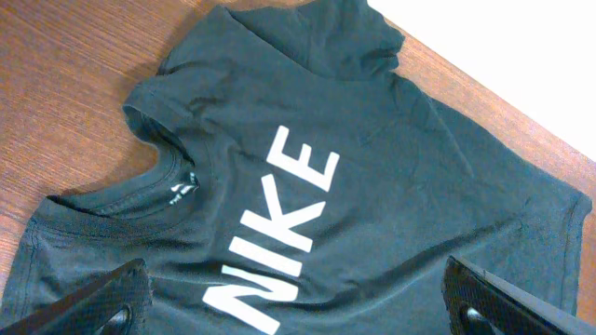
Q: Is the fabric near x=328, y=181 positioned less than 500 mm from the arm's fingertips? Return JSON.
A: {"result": true}
